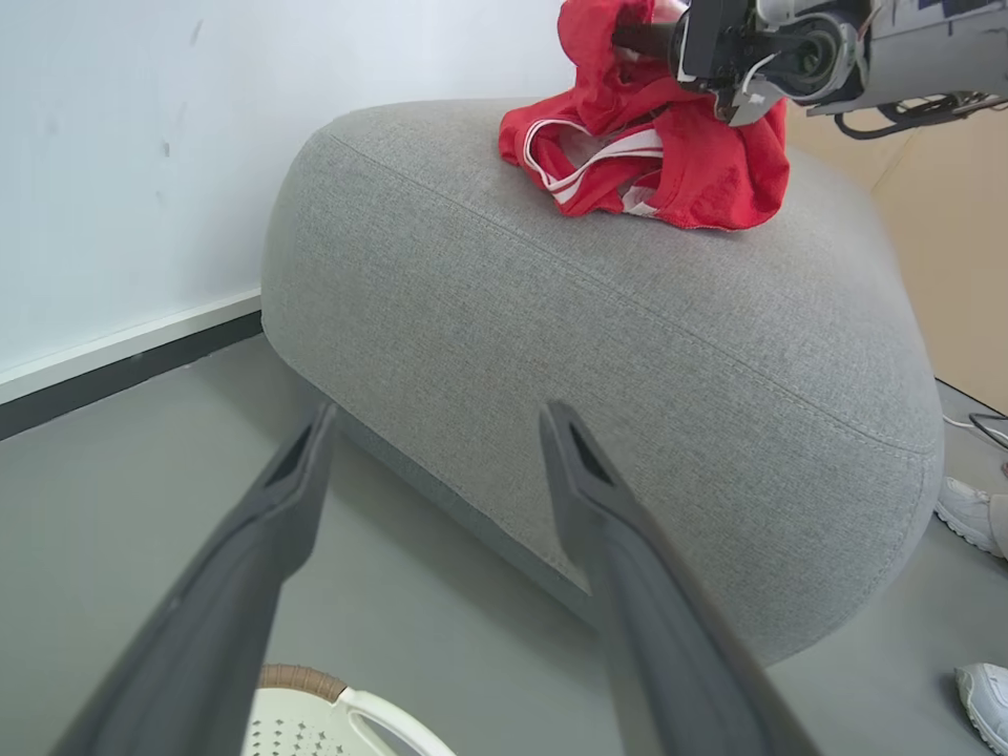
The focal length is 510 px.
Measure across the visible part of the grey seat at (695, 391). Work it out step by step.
Real size ≈ 51.1 cm
Edge pixels: (262, 308), (942, 439)
Size in pixels = √((942 − 262)² + (439 − 308)²) = 693 px
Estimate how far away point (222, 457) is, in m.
0.52
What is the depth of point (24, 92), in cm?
33.6
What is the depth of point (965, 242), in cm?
107.0
